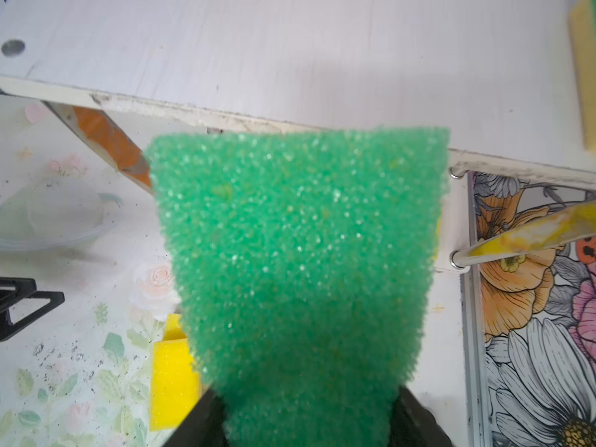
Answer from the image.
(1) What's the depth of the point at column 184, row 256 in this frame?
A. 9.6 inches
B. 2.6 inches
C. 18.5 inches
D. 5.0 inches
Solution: B
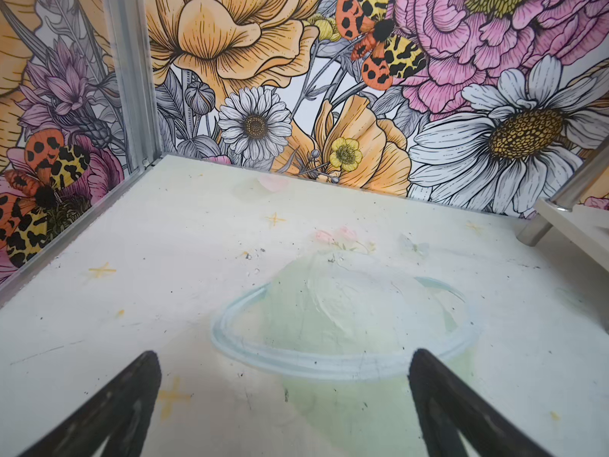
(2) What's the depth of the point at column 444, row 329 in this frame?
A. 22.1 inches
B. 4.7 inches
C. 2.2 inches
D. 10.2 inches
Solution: D
